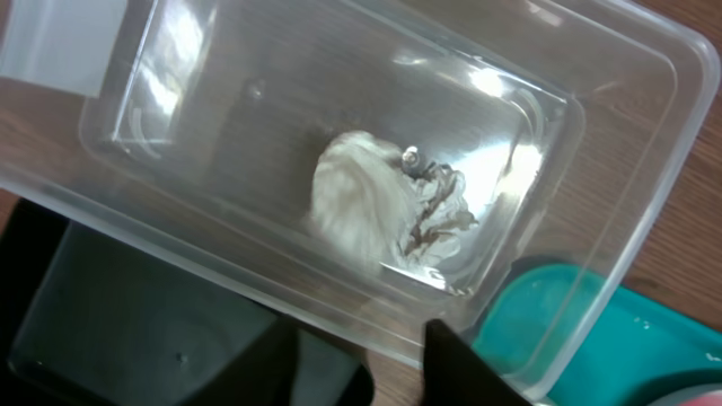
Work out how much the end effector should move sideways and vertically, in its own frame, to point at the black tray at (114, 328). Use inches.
7.8 inches left / 5.7 inches down
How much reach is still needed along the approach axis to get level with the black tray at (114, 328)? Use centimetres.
14.5 centimetres
